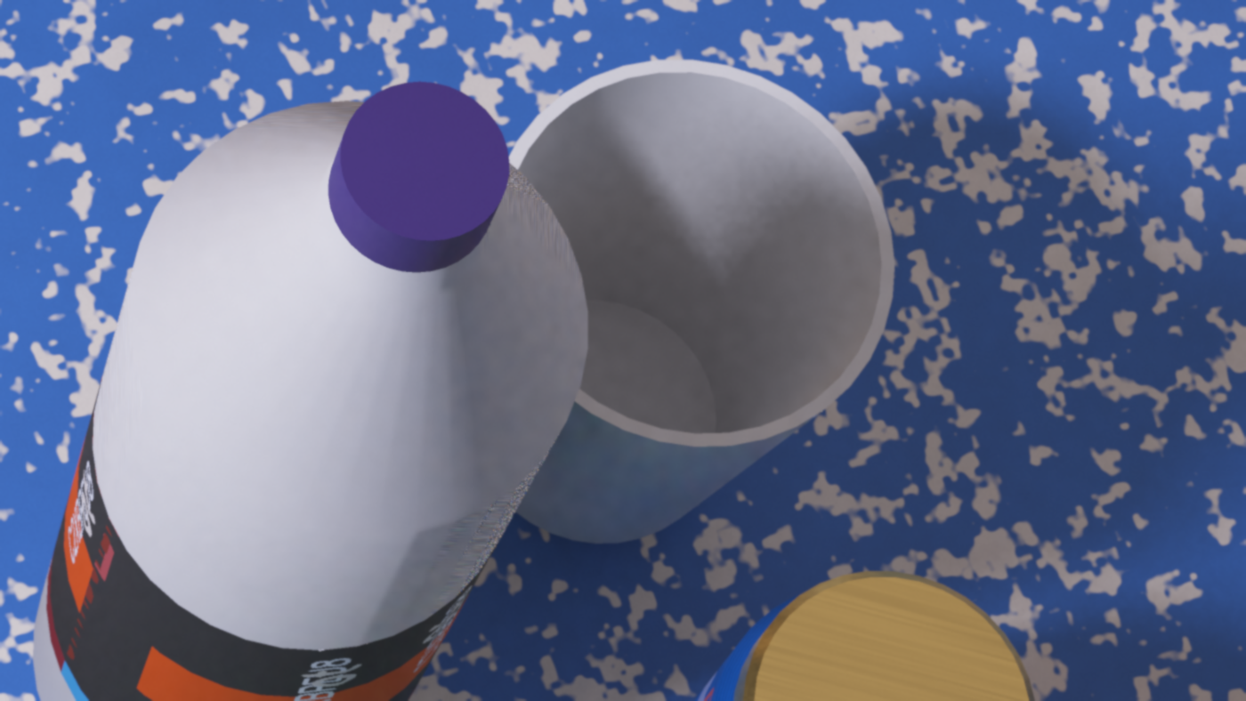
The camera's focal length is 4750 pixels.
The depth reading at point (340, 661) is 970 mm.
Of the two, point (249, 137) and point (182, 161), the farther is point (182, 161).
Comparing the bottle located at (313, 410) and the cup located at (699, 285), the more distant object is the cup.
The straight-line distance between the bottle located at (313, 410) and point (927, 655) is 193 mm.
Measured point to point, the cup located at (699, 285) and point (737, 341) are 16 mm apart.
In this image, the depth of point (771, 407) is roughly 1112 mm.
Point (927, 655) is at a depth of 1008 mm.
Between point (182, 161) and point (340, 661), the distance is 222 mm.
